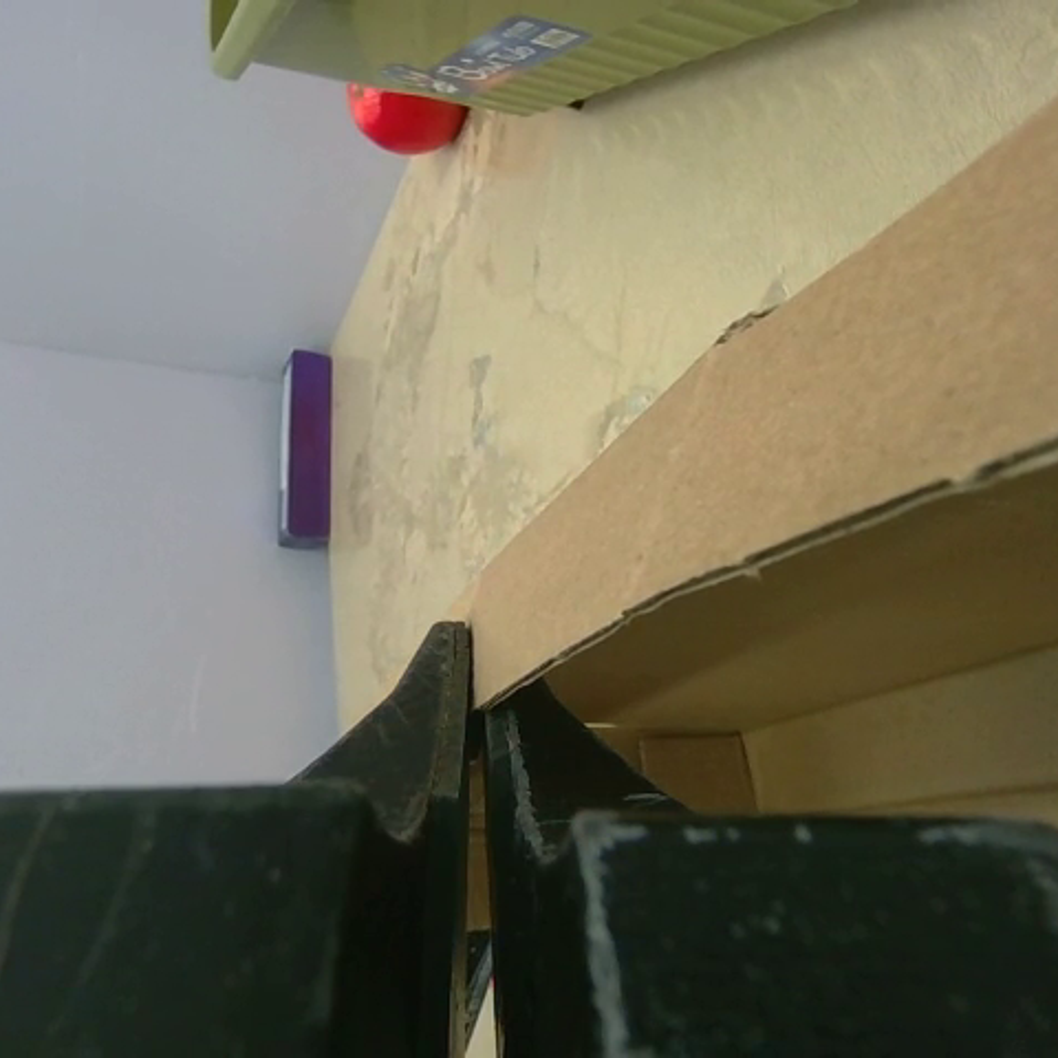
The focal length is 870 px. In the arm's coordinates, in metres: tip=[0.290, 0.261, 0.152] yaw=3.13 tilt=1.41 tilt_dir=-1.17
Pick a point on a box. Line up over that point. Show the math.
Box: at (977, 373)
Where the gripper would land: (885, 667)
Error right in the picture ~ 0.102 m
Error up in the picture ~ 0.006 m
Picture right, in the arm's axes = (cos(yaw), sin(yaw)) = (cos(3.13), sin(3.13)) = (-1.000, 0.012)
Picture up, in the arm's axes = (-sin(yaw), cos(yaw)) = (-0.012, -1.000)
Move = error right * picture right + error up * picture up = 0.102 * (-1.000, 0.012) + 0.006 * (-0.012, -1.000) = (-0.102, -0.005) m
Target = tip + move = (0.290, 0.261) + (-0.102, -0.005) = (0.188, 0.256) m
Distance to move = sqrt((-0.102)**2 + (-0.005)**2) = 0.102 m
Lined up before moving (within 0.02 m)? 0.102 >= 0.02, so no
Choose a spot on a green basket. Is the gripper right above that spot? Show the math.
Green basket: at (516, 56)
Where the gripper would land: (885, 667)
Error right in the picture ~ -0.091 m
Error up in the picture ~ 0.223 m
Picture right, in the arm's axes = (cos(yaw), sin(yaw)) = (cos(3.13), sin(3.13)) = (-1.000, 0.012)
Picture up, in the arm's axes = (-sin(yaw), cos(yaw)) = (-0.012, -1.000)
Move = error right * picture right + error up * picture up = -0.091 * (-1.000, 0.012) + 0.223 * (-0.012, -1.000) = (0.088, -0.224) m
Target = tip + move = (0.290, 0.261) + (0.088, -0.224) = (0.378, 0.037) m
Distance to move = sqrt(0.088**2 + (-0.224)**2) = 0.241 m
Lined up (within 0.02 m)? 0.241 >= 0.02, so no
